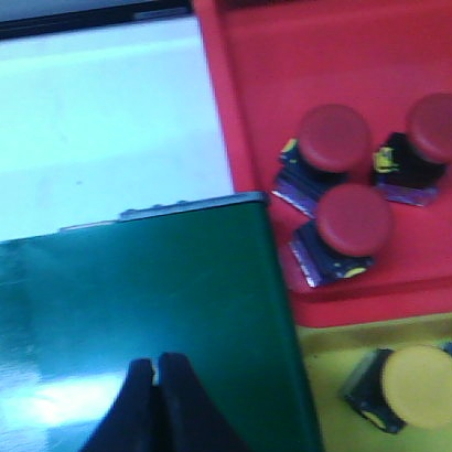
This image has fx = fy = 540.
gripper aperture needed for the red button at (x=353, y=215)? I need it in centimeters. around 3.6 centimeters
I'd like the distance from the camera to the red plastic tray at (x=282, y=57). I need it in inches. around 15.1 inches
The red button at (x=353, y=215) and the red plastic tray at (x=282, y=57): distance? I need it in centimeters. around 16.5 centimeters
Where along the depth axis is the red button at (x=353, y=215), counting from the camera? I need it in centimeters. around 27.0 centimeters
